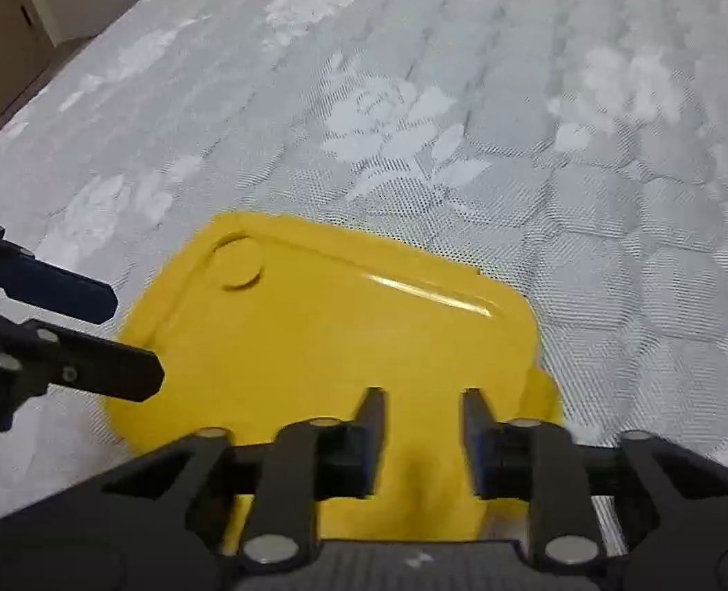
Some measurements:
The camera depth at the yellow tray at (337, 346) is 0.231 m.
The surface at (519, 361) appears at a camera distance of 0.211 m.
Of the floral mattress at (660, 146) and the surface at (306, 413), the one nearer the lens is the surface at (306, 413).
Of the surface at (248, 202) and the surface at (313, 295), the lower depth value goes to the surface at (313, 295).
Judging by eye, the surface at (42, 45) is 1.808 m from the camera.
From the lens, the surface at (169, 51) is about 0.562 m away.
From where the picture was taken, the surface at (68, 472) is about 0.280 m away.
